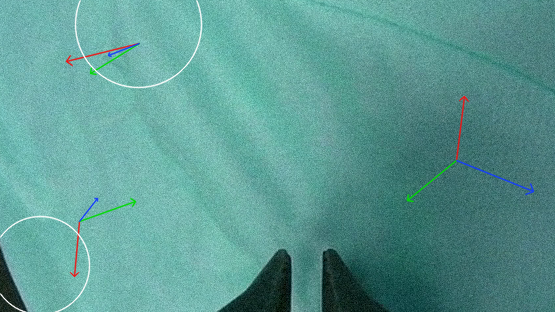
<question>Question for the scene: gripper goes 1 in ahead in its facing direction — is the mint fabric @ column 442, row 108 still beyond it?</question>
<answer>No</answer>
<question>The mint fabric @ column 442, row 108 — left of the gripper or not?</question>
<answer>No</answer>
